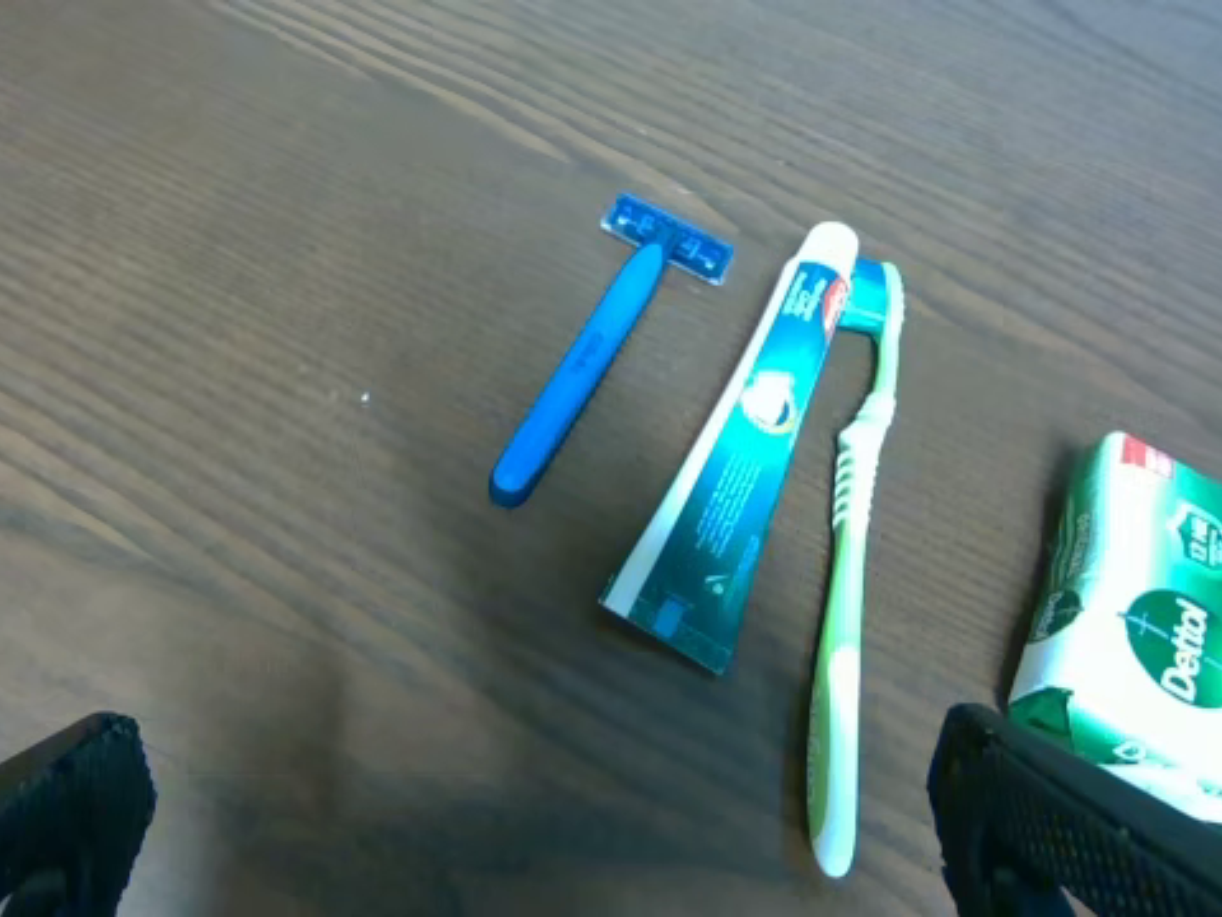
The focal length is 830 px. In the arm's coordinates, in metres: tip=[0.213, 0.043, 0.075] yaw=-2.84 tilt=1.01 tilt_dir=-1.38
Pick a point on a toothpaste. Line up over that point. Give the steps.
Toothpaste: at (681, 587)
Where the gripper would land: (441, 844)
Offset right in the image ≈ 0.053 m
Offset up in the image ≈ 0.057 m
Image right, in the arm's axes = (cos(yaw), sin(yaw)) = (cos(-2.84), sin(-2.84)) = (-0.955, -0.297)
Image up, in the arm's axes = (-sin(yaw), cos(yaw)) = (0.297, -0.955)
Move = offset right × image right + offset up × image up = 0.053 × (-0.955, -0.297) + 0.057 × (0.297, -0.955) = (-0.034, -0.070) m
New position = tip + move = (0.213, 0.043) + (-0.034, -0.070) = (0.179, -0.027) m
Distance to move = √((-0.034)² + (-0.070)²) = 0.078 m
Already lined up (within 0.02 m)? 0.078 ≥ 0.02, so no
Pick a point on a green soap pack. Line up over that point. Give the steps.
Green soap pack: at (1162, 683)
Where the gripper would land: (441, 844)
Offset right in the image ≈ 0.155 m
Offset up in the image ≈ 0.031 m
Image right, in the arm's axes = (cos(yaw), sin(yaw)) = (cos(-2.84), sin(-2.84)) = (-0.955, -0.297)
Image up, in the arm's axes = (-sin(yaw), cos(yaw)) = (0.297, -0.955)
Move = offset right × image right + offset up × image up = 0.155 × (-0.955, -0.297) + 0.031 × (0.297, -0.955) = (-0.139, -0.076) m
New position = tip + move = (0.213, 0.043) + (-0.139, -0.076) = (0.074, -0.033) m
Distance to move = √((-0.139)² + (-0.076)²) = 0.158 m
Already lined up (within 0.02 m)? 0.158 ≥ 0.02, so no
